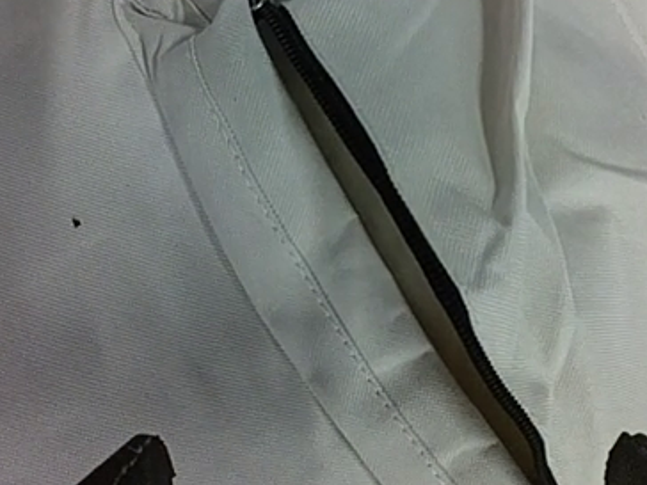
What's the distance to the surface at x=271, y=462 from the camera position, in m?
That's 0.178 m.
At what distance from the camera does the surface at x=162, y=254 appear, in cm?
Close to 17.7 cm.
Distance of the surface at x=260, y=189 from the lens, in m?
0.174 m, roughly.
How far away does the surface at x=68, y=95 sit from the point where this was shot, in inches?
It's 6.7 in away.
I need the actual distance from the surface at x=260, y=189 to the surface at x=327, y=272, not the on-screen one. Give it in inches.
Close to 1.3 in.
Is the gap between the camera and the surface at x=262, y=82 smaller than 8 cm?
Nope.
